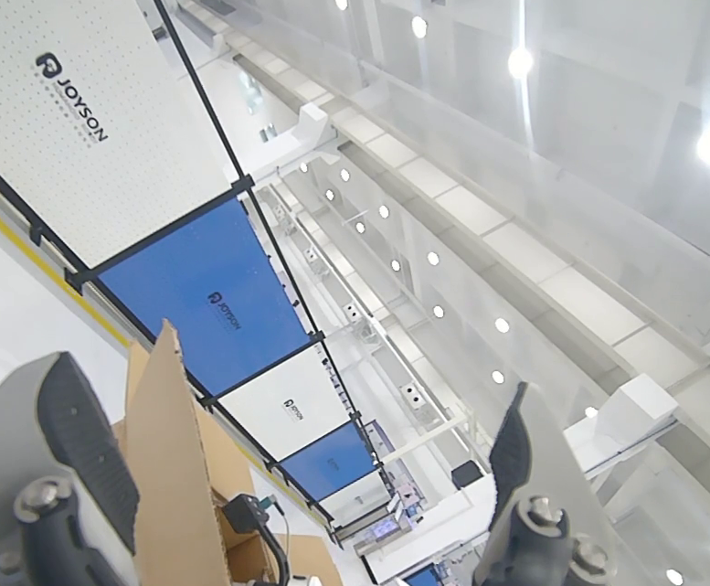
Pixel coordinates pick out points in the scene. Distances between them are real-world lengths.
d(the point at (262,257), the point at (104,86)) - 1.26 m
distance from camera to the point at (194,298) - 2.80 m
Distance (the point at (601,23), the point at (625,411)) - 4.05 m
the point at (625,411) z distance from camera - 5.21 m
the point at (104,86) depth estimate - 1.97 m
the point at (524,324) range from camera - 6.74 m
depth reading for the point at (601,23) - 4.64 m
